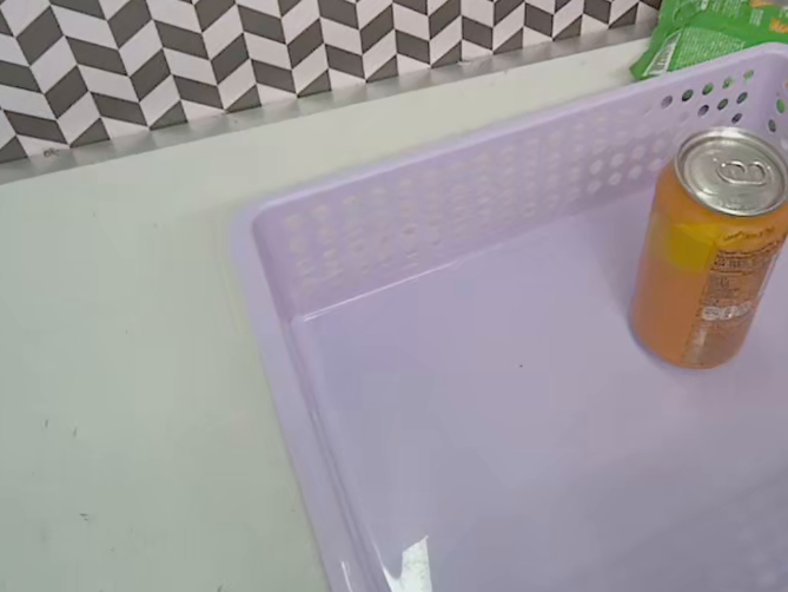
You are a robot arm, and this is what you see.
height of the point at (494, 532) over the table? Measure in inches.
0.0
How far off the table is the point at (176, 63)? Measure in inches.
1.5
